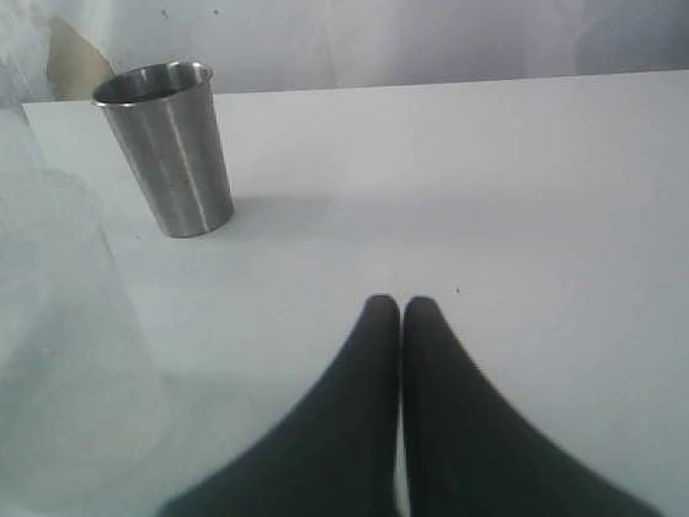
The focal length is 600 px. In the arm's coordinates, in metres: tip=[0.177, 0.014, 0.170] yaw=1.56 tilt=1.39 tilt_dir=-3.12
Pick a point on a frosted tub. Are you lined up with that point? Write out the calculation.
Frosted tub: pixel (60, 345)
Going straight down, the gripper lands: below the picture
Offset right in the picture ≈ -0.150 m
Offset up in the picture ≈ 0.101 m
Picture right, in the arm's axes = (cos(yaw), sin(yaw)) = (cos(1.56), sin(1.56)) = (0.011, 1.000)
Picture up, in the arm's axes = (-sin(yaw), cos(yaw)) = (-1.000, 0.011)
Move = offset right * picture right + offset up * picture up = -0.150 * (0.011, 1.000) + 0.101 * (-1.000, 0.011) = (-0.103, -0.149) m
Target = tip + move = (0.177, 0.014) + (-0.103, -0.149) = (0.074, -0.135) m
Distance to move = sqrt((-0.103)^2 + (-0.149)^2) = 0.181 m
Lined up (within 0.02 m)? 0.181 >= 0.02, so no
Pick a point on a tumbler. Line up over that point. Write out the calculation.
Tumbler: pixel (169, 148)
Going straight down, the gripper lands: below the picture
Offset right in the picture ≈ -0.155 m
Offset up in the picture ≈ 0.268 m
Picture right, in the arm's axes = (cos(yaw), sin(yaw)) = (cos(1.56), sin(1.56)) = (0.011, 1.000)
Picture up, in the arm's axes = (-sin(yaw), cos(yaw)) = (-1.000, 0.011)
Move = offset right * picture right + offset up * picture up = -0.155 * (0.011, 1.000) + 0.268 * (-1.000, 0.011) = (-0.270, -0.152) m
Target = tip + move = (0.177, 0.014) + (-0.270, -0.152) = (-0.093, -0.138) m
Distance to move = sqrt((-0.270)^2 + (-0.152)^2) = 0.310 m
Lined up before moving (within 0.02 m)? 0.310 >= 0.02, so no
